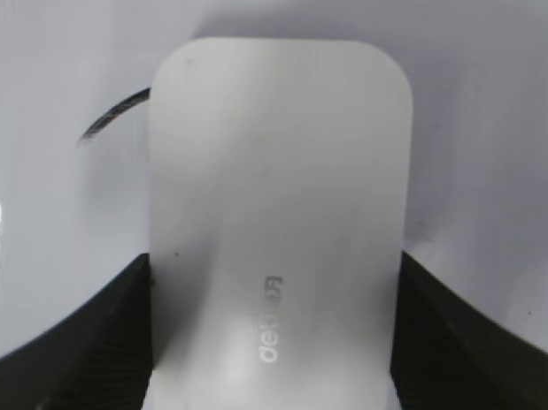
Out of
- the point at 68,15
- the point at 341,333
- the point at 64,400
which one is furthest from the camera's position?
the point at 68,15

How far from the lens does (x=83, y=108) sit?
140 millimetres

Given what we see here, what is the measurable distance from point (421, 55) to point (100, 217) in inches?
4.61

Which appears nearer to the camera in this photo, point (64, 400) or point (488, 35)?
point (64, 400)

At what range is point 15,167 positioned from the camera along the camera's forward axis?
146mm

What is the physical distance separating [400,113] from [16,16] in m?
0.12

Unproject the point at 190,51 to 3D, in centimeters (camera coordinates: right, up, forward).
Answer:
(-2.0, 3.7, 10.2)

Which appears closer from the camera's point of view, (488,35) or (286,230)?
(286,230)

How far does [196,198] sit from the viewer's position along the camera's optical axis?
4.25 inches

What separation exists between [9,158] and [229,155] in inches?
3.43

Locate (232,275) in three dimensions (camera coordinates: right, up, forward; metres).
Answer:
(-0.010, -0.018, 0.110)

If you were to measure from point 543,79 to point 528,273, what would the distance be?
2.48 inches

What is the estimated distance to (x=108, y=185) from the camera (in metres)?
0.15

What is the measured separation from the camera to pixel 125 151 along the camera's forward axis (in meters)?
0.14

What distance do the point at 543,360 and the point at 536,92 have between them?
0.308 ft

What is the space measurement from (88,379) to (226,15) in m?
0.11

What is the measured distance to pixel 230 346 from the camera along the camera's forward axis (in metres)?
0.11

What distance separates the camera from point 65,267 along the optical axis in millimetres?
155

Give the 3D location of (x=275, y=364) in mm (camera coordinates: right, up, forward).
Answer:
(0, -41, 113)

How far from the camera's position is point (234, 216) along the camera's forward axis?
10.8cm

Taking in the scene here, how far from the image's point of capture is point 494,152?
13.8cm

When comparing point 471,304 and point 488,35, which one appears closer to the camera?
point 488,35

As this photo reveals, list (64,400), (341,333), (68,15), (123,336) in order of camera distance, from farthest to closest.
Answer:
1. (68,15)
2. (341,333)
3. (123,336)
4. (64,400)
